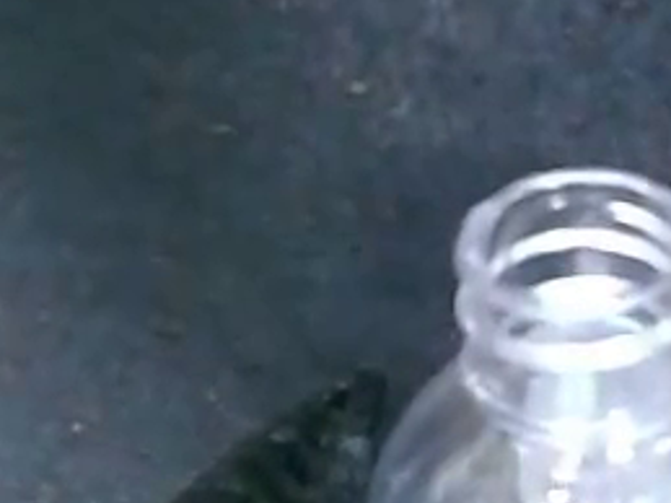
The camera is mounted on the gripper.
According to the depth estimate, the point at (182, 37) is 11.2 cm from the camera.
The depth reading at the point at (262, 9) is 10.9 cm.
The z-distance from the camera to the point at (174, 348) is 13.5 cm.
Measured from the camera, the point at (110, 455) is 14.7 cm away.
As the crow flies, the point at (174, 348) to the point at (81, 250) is 1.5 cm.
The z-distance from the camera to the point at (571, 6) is 10.1 cm.
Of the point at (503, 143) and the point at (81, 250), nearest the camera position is the point at (503, 143).
